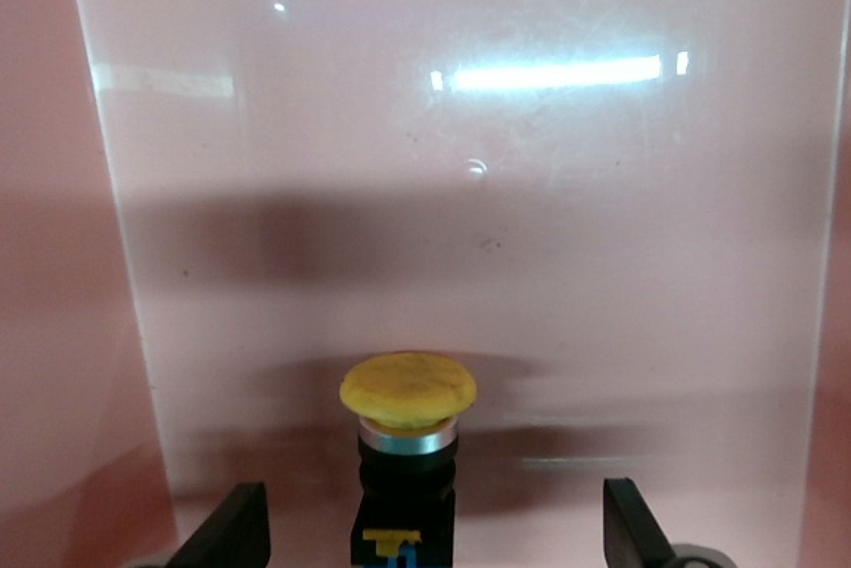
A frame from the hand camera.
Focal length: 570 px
If the end effector wanted to touch the button at pixel (406, 474), how should it shift along each of its own axes in meters? Return JSON. Use signs: + is right and down and forward. Answer: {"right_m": -0.008, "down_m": -0.008, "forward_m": -0.007}
